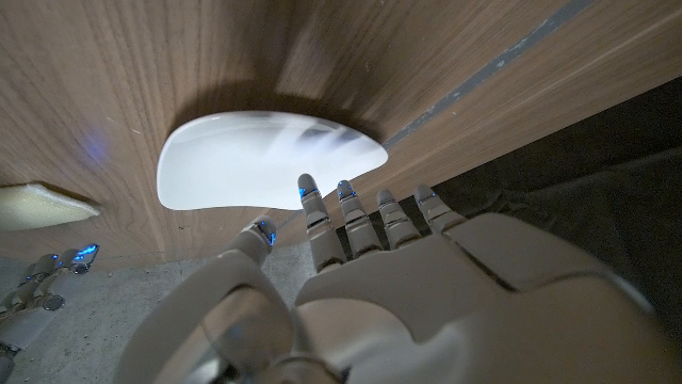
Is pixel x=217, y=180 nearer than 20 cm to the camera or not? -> no
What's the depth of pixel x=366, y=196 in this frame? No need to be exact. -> 51 cm
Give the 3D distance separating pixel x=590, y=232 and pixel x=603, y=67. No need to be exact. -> 21 cm
